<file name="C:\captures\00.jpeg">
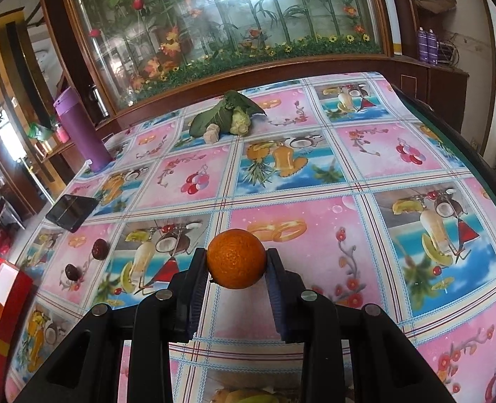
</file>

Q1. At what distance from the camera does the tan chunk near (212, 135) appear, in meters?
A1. 0.346 metres

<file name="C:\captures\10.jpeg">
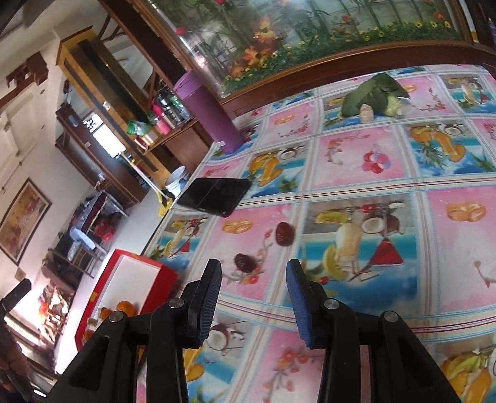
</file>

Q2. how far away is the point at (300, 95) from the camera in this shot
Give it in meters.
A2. 0.456 metres

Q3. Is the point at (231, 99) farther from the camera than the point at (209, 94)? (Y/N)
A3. Y

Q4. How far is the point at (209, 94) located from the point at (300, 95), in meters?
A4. 0.222 metres

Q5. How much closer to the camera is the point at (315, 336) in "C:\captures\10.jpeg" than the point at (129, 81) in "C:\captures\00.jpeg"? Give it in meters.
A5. 1.048 metres

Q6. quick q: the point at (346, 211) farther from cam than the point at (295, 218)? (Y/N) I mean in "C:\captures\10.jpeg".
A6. N

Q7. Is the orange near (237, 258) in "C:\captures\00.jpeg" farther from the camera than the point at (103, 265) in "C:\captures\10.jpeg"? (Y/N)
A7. N

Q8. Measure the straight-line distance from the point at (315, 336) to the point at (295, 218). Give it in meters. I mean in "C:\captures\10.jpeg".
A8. 0.183 metres

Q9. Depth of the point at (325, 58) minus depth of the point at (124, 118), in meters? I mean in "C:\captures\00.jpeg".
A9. -0.299 metres

